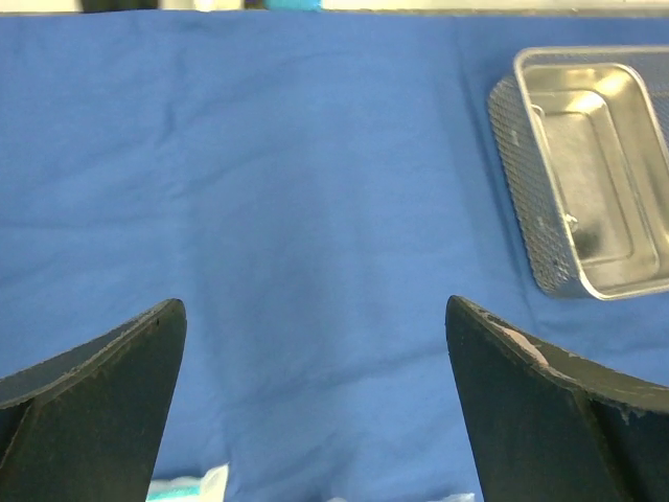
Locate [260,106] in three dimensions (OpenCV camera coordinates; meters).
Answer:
(-0.071, -0.140, 0.434)

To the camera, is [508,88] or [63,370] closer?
[63,370]

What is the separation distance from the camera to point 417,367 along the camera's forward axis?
40.8 centimetres

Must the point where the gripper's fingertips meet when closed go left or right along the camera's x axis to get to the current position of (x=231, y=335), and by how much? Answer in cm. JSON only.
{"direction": "left", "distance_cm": 8.0}

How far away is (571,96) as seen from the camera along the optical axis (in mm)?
509

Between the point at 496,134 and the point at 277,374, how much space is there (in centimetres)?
33.2

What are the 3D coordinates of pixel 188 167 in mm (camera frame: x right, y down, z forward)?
(-132, -75, 403)

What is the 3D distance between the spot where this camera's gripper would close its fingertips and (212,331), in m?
0.25

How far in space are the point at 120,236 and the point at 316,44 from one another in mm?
272

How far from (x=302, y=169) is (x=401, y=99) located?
13.7 centimetres

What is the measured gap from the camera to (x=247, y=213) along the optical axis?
0.41m

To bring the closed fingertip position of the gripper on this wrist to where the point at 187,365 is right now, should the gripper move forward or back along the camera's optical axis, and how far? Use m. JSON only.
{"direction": "forward", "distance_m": 0.215}

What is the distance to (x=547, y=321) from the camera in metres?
0.45

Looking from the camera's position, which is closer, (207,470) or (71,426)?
(71,426)

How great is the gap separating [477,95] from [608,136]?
162 mm

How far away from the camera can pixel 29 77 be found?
0.39 metres

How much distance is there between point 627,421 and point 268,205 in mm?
370

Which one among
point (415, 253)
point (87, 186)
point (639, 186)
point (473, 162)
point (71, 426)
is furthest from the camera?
point (639, 186)

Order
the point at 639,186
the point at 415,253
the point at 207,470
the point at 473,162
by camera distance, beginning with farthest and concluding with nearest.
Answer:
the point at 639,186 → the point at 473,162 → the point at 415,253 → the point at 207,470

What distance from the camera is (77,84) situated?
0.40 metres

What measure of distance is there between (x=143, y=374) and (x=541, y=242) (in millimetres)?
410

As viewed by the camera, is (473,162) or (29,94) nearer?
(29,94)

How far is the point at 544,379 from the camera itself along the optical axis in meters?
0.09

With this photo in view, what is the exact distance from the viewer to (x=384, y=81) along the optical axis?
18.68 inches

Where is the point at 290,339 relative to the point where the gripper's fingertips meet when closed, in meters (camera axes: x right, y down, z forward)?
(-0.032, 0.057, 0.239)

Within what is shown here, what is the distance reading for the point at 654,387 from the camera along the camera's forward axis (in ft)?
0.27

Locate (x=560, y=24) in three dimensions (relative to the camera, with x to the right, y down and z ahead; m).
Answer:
(0.276, -0.276, 0.557)
